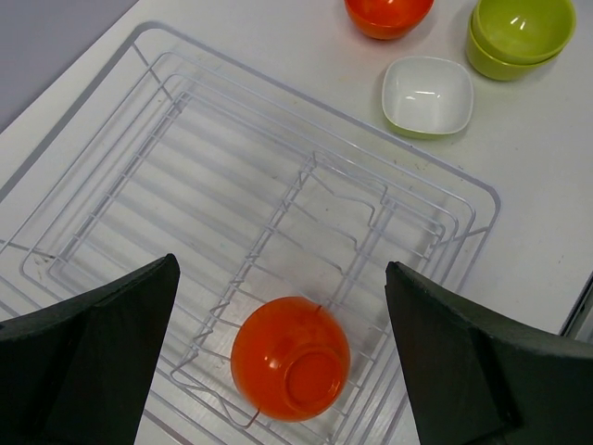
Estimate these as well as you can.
Relative to the camera, pixel (568, 258) sits at a depth of 15.9 inches.
The range from the camera to the white bowl located at (428, 95) is 17.9 inches.
Relative to the camera, pixel (276, 209) sits at a depth of 17.0 inches.
Pixel (460, 15) lies at roughly 19.6 inches from the camera.
From the camera's viewpoint, the closer of pixel (14, 91) and pixel (159, 409) is pixel (159, 409).
